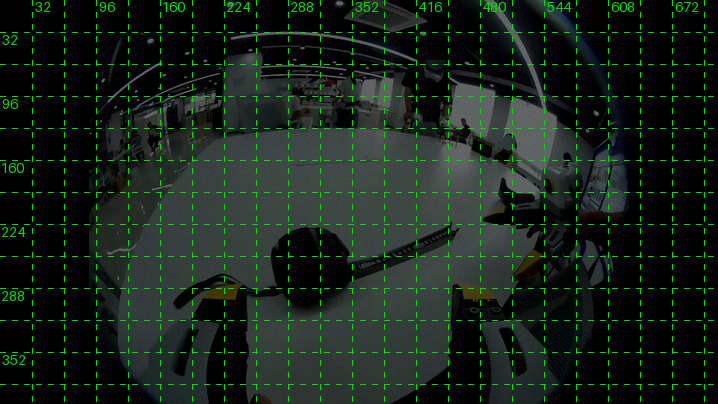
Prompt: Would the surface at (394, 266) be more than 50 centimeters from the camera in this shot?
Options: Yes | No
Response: No

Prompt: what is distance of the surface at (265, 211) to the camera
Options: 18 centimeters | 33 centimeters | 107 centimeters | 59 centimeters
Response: 33 centimeters

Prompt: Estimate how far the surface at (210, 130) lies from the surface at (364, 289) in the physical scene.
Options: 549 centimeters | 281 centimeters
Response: 549 centimeters

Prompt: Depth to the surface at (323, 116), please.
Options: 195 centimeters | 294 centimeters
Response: 294 centimeters

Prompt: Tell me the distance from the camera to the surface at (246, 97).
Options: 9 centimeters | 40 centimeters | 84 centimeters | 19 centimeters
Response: 84 centimeters

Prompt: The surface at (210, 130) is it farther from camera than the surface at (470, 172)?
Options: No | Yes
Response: Yes

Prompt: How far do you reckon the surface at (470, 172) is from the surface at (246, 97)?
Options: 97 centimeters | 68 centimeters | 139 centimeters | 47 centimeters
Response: 139 centimeters

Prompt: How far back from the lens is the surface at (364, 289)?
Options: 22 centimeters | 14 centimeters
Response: 22 centimeters

